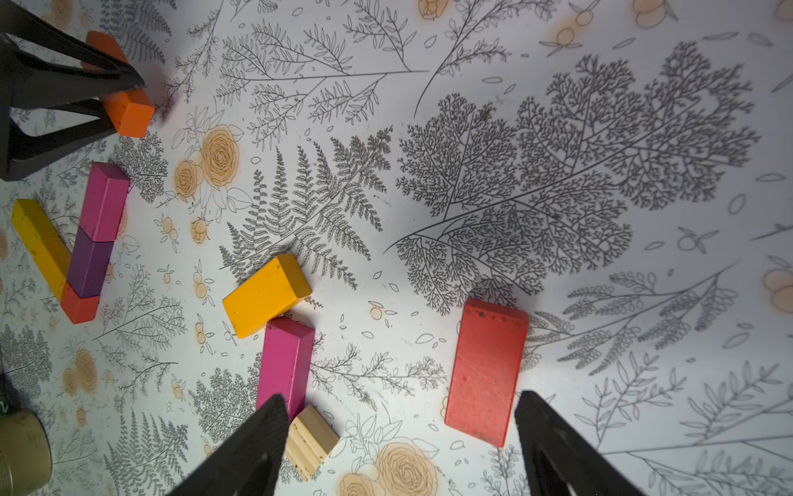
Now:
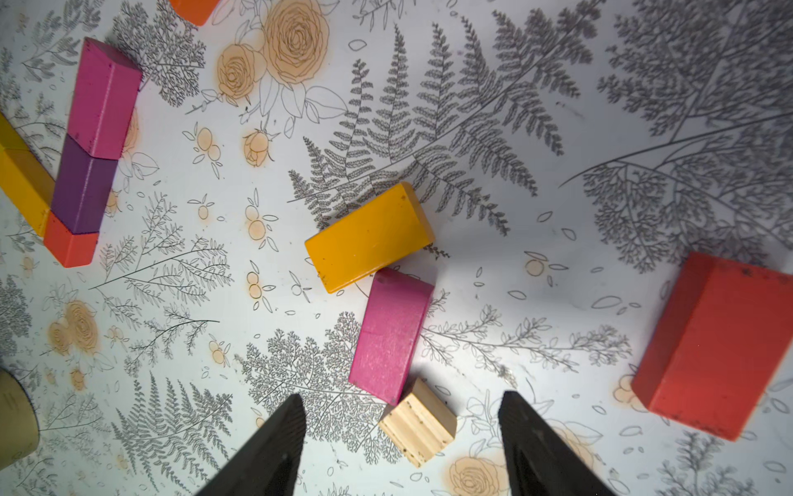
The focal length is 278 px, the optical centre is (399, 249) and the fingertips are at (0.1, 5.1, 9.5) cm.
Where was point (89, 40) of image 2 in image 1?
[95, 163]
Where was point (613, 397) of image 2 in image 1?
[440, 416]
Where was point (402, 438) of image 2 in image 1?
[293, 456]
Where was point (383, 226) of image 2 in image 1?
[269, 286]
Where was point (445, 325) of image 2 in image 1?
[325, 360]
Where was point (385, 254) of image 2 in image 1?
[272, 307]
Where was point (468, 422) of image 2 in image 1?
[348, 442]
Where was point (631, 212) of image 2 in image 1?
[429, 270]
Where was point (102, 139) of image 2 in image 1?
[100, 229]
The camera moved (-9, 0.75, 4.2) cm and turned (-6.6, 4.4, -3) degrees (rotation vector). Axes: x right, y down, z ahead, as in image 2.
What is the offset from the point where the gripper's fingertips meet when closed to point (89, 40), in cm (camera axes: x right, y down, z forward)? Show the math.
Same point in image 1: (95, 163)
Lens distortion: small, but non-square pixels can throw off triangulation
Depth by eye ≈ 16.5 cm
Right of the camera ≈ -18.4 cm
Down from the camera ≈ -11.6 cm
Offset = (right, down, depth) - fingertips = (-18.4, -11.6, 16.5) - (0.1, 5.1, 9.5) = (-18.5, -16.7, 7.0) cm
Between the fingers? no
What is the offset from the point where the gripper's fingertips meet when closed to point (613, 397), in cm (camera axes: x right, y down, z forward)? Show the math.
Same point in image 1: (440, 416)
Lens distortion: small
Corrected for the turn = (440, 416) rotated by (6.6, -4.4, 3) degrees = (409, 375)
Shift in x = 409 - 613 = -204 px
Pixels from centre = 409 - 399 = 10 px
Depth = (focal length * move right - pixels from centre * move ahead) / shift = (278 * (-9) - 10 * 4.2) / (-204) = (-2502 - 42) / (-204) = -2544 / (-204) = 12.5 cm
Right of the camera ≈ 9.6 cm
Down from the camera ≈ 6.2 cm
Offset = (right, down, depth) - fingertips = (9.6, 6.2, 12.5) - (0.1, 5.1, 9.5) = (9.5, 1.1, 3.0) cm
Between the fingers? no
